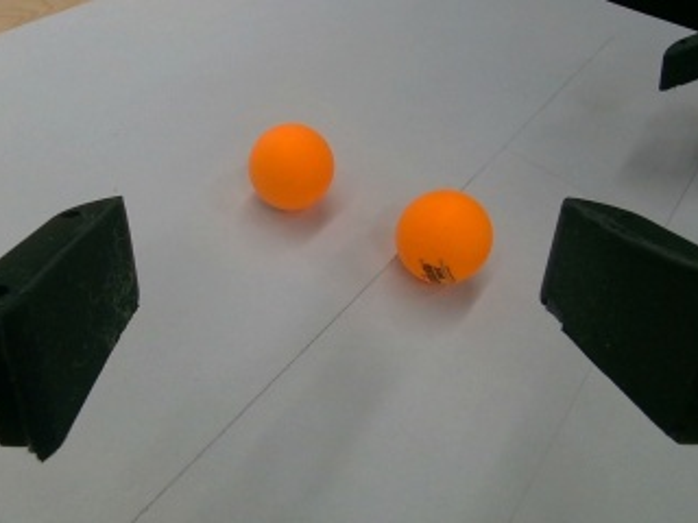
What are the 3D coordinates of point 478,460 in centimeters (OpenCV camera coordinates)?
(4.6, 7.1, 17.2)

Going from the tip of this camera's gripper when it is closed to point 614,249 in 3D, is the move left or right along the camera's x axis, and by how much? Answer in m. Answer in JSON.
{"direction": "right", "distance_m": 0.048}

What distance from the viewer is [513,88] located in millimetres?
326

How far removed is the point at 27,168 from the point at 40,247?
0.642ft

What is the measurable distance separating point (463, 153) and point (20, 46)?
285 mm

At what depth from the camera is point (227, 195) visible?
232 millimetres

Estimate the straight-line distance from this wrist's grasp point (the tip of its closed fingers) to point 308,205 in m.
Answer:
0.115

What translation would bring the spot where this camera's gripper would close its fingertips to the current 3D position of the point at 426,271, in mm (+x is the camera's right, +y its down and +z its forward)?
(35, 9, 88)

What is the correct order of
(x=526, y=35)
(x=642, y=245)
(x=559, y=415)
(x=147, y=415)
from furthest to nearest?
(x=526, y=35) → (x=559, y=415) → (x=147, y=415) → (x=642, y=245)

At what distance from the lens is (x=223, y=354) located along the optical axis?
18.1cm

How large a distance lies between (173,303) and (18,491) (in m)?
0.082

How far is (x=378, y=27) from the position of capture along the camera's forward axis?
35.3 cm

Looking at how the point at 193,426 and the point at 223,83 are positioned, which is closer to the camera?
the point at 193,426

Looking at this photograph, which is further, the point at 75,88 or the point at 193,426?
the point at 75,88

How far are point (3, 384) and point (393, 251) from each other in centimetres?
17.9

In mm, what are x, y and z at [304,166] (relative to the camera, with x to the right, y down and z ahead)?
(-20, -41, 205)

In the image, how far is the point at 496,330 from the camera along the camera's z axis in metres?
0.207

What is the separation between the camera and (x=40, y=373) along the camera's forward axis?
0.063 meters

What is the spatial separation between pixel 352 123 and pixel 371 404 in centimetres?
16.8

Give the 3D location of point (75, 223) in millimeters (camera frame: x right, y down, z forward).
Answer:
(-47, -7, 78)

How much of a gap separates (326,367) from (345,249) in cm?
6.0

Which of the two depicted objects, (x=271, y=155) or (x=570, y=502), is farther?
(x=271, y=155)

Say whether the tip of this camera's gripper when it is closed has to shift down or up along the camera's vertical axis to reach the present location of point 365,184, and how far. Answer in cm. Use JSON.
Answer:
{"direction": "up", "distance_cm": 3.6}

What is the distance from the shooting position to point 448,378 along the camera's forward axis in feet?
0.623

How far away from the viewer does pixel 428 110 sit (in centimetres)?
29.7

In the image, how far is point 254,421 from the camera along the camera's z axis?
0.168m

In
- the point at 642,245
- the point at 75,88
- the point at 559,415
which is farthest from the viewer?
the point at 75,88
